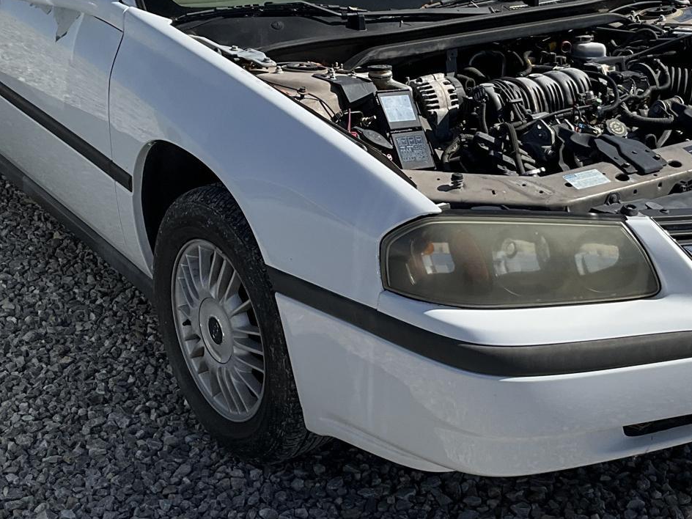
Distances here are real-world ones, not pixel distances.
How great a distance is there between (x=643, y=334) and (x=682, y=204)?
43 centimetres

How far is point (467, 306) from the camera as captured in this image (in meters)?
2.59

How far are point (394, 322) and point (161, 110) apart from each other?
1.04m

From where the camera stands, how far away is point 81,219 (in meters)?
4.01

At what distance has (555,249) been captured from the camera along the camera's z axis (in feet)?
8.66

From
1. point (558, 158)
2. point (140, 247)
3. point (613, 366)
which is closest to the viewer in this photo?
point (613, 366)

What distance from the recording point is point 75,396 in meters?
3.75

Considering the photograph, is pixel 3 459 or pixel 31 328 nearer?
pixel 3 459

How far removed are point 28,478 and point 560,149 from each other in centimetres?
172

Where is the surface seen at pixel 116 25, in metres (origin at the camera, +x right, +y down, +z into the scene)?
(-0.69, -0.70, 3.53)

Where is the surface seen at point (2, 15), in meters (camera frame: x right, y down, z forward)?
(-1.22, -0.87, 4.20)

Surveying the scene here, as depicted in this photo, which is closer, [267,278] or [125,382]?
[267,278]

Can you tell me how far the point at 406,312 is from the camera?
2.60m

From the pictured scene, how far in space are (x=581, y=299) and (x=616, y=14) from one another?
1528mm

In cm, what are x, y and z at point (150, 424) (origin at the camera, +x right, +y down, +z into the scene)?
(-58, 49, 359)

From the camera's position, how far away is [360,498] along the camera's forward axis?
3.24 meters

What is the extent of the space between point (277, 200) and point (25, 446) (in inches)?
47.5

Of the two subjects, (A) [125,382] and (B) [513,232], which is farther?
(A) [125,382]

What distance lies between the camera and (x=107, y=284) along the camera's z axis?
4425mm

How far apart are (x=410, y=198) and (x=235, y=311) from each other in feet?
2.44

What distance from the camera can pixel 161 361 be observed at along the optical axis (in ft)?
12.8

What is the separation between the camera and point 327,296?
276cm

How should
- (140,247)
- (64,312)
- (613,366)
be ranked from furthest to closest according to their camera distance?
(64,312)
(140,247)
(613,366)
